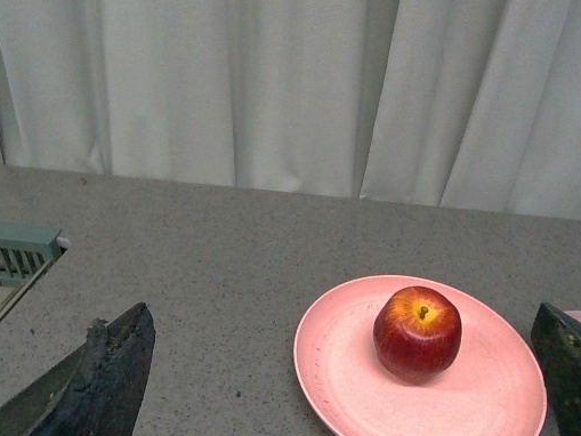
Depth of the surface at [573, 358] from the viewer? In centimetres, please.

~8.4 cm

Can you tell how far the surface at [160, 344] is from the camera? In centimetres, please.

~45.8 cm

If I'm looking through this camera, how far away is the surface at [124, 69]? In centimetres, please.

~67.9 cm

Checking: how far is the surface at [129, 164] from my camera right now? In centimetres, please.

~76.9 cm

